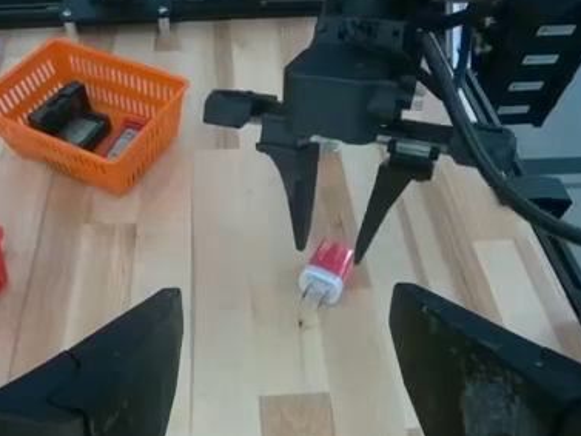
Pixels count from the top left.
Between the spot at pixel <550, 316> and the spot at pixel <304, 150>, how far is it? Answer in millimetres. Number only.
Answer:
217
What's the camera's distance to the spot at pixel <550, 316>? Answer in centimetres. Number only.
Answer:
37.2
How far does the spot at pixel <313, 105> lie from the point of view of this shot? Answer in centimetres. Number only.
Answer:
24.7
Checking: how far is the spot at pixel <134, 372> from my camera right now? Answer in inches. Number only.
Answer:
2.8
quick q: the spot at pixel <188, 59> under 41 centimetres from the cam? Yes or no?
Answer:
no
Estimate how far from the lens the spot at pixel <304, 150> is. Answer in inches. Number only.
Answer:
12.5
